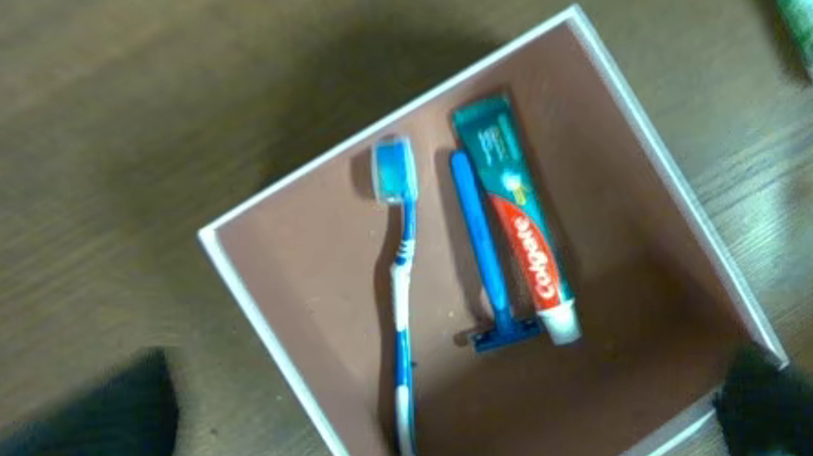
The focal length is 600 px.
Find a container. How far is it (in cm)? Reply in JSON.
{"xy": [544, 418], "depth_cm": 34.7}
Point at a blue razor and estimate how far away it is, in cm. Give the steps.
Pixel: (511, 330)
Edges: (450, 167), (509, 342)
Apparent span = √((509 − 450)² + (342 − 167)²) = 185 px
Actual span ≈ 10.6 cm
Depth = focal length × actual span / apparent span = 600 × 10.6 / 185 = 34.4 cm
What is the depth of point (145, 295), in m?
0.34
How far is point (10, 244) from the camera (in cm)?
33.0
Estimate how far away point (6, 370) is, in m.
0.33
